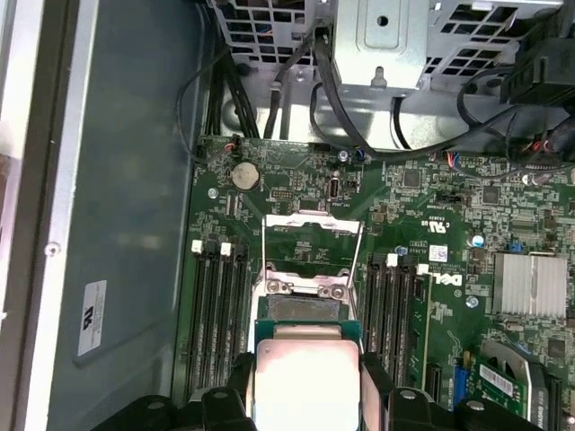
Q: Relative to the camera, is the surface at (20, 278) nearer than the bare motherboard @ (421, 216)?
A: yes
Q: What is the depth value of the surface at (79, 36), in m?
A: 0.121 m
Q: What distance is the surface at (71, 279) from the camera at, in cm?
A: 13.7 cm
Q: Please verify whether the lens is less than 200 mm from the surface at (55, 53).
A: yes
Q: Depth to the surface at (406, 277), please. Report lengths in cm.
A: 25.2 cm
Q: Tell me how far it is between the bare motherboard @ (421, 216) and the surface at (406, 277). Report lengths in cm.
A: 4.6 cm
